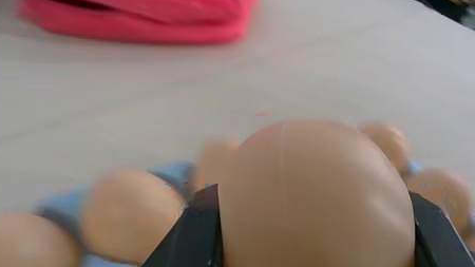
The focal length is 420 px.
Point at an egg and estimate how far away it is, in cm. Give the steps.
Location: (318, 227)
Opposite edges: (224, 257), (413, 246)
Size in the image = √((413 - 224)² + (257 - 246)²) = 189 px
Physical size ≈ 3.2 cm
Depth = focal length · physical size / size in the image = 420 · 3.2 / 189 = 7.1 cm
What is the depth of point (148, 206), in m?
0.17
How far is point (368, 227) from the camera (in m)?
0.07
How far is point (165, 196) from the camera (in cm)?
17.7
